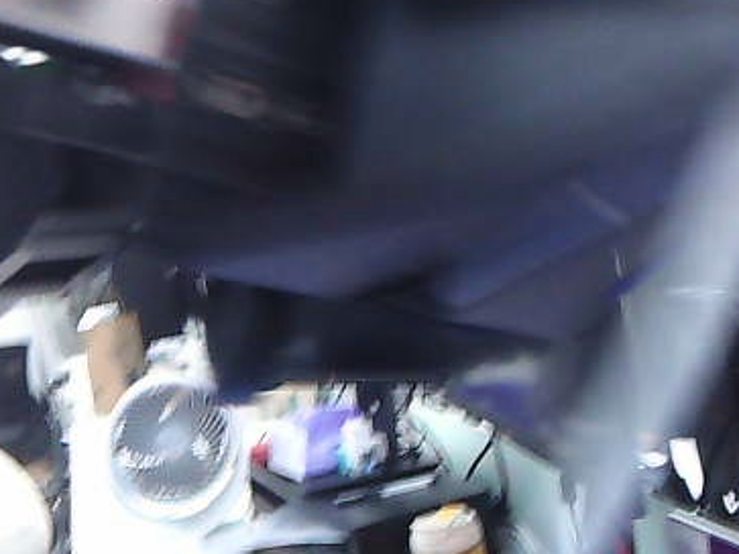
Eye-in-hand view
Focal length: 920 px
Range to pixel (440, 510)?
Approximately 1.21 m.
From the camera, how far is pixel (192, 528)?
It's roughly 1.37 m from the lens.
Depth-wise, pixel (300, 506) or pixel (210, 53): which comes first?
It looks like pixel (210, 53) is nearer.
